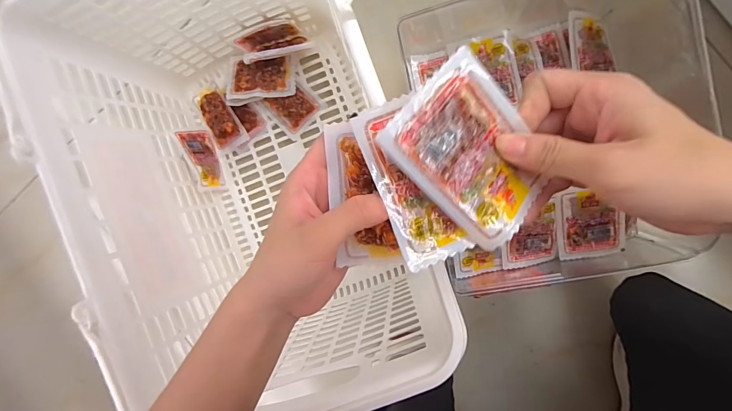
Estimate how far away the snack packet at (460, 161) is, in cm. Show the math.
Endpoints: (416, 90), (531, 207)
Physical span ~ 8.9 cm
Apparent span = sqrt((531 - 416)**2 + (207 - 90)**2) = 164 px
Focal length ~ 380 px
Distance = focal length * physical span / apparent span = 380 * 8.9 / 164 = 20.6 cm
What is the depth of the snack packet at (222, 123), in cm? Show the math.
Endpoints: (204, 89), (237, 146)
Physical span ~ 9.1 cm
Apparent span = sqrt((237 - 204)**2 + (146 - 89)**2) = 66 px
Distance = focal length * physical span / apparent span = 380 * 9.1 / 66 = 52.4 cm
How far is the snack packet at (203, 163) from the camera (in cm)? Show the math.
Endpoints: (191, 130), (221, 188)
Physical span ~ 8.9 cm
Apparent span = sqrt((221 - 191)**2 + (188 - 130)**2) = 65 px
Distance = focal length * physical span / apparent span = 380 * 8.9 / 65 = 52.0 cm
